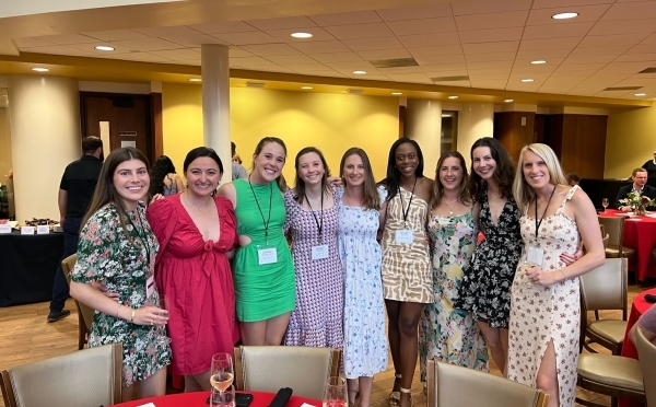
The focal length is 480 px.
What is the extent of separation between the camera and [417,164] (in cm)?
293

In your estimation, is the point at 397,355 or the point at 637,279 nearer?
the point at 397,355

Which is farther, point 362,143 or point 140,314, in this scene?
point 362,143

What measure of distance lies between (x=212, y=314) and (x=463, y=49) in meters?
4.47

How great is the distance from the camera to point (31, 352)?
13.0ft

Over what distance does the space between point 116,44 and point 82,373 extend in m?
4.31

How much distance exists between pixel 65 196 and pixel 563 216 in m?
4.57

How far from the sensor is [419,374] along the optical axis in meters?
3.56

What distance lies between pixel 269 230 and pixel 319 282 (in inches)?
16.2

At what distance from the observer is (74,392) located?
5.81 feet

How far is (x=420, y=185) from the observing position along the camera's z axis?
2.96 meters

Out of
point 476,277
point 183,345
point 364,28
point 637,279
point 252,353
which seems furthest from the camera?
point 637,279

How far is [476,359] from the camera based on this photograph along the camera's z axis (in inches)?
113

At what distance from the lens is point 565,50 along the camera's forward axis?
556 centimetres

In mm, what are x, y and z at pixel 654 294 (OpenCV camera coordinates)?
(1925, 538, 2816)

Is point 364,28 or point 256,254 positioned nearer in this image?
point 256,254

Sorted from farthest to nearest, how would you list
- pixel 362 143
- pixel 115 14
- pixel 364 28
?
pixel 362 143
pixel 364 28
pixel 115 14

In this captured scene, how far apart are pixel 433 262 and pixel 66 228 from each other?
151 inches

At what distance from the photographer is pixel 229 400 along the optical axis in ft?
4.76

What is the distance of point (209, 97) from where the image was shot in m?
5.33

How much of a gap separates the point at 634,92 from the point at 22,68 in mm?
10969

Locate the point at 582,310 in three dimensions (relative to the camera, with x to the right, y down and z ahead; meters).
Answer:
(1.53, 0.64, 2.87)

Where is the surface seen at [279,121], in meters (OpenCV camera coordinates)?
(-0.88, -1.47, 8.65)
